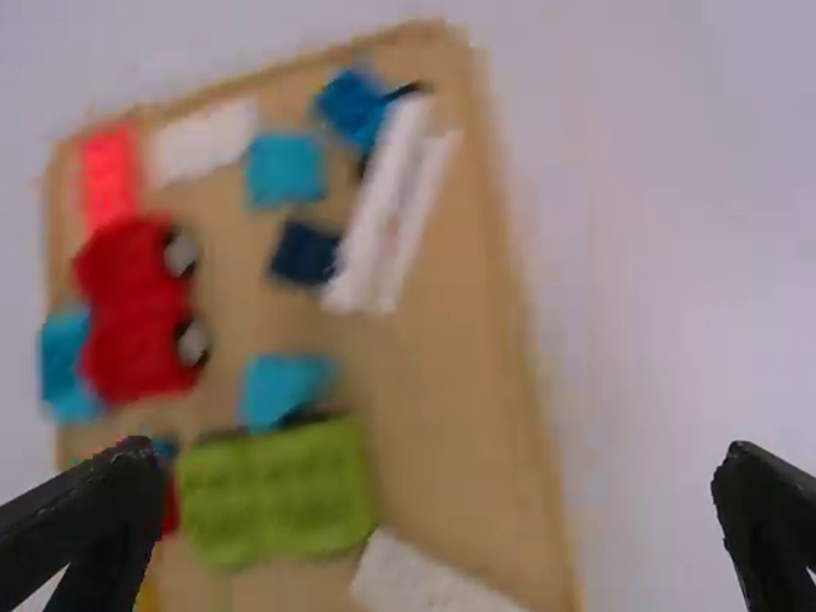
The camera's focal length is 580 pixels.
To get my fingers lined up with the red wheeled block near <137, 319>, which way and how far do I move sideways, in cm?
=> Left: 15 centimetres.
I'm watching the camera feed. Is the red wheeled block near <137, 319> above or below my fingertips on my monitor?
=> Above.
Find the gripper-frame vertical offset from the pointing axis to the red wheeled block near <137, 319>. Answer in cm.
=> Down: 8 centimetres.
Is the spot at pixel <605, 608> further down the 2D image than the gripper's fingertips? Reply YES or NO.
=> YES.
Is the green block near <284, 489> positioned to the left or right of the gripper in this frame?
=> Left.
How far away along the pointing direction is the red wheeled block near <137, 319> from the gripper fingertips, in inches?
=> Approx. 7 inches.
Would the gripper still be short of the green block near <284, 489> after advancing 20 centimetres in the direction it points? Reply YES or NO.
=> NO.
